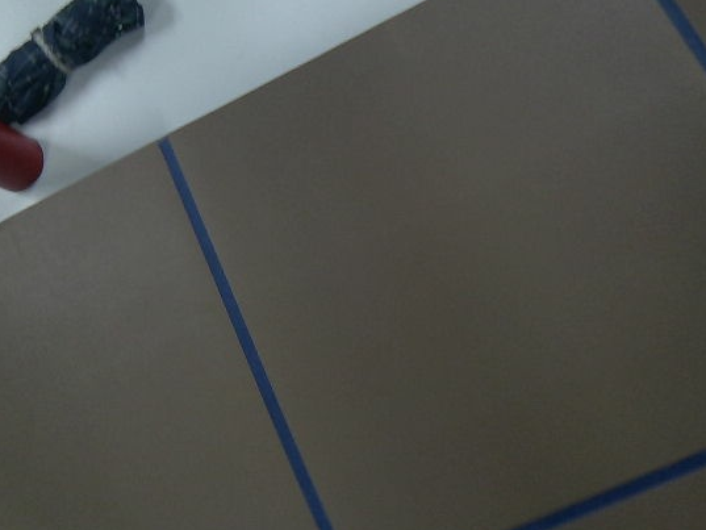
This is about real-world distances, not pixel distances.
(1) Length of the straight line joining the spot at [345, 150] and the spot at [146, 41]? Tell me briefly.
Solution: Roughly 28.3 centimeters in a straight line.
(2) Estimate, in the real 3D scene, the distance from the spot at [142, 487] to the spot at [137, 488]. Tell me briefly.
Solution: 0.5 centimeters
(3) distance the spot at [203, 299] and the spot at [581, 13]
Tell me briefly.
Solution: Around 37.2 centimeters.
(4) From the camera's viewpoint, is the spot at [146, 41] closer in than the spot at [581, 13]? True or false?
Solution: False.
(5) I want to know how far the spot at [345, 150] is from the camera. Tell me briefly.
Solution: 49.4 centimeters from the camera.
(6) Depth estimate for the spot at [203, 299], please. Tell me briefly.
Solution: It's roughly 49.6 centimeters from the lens.
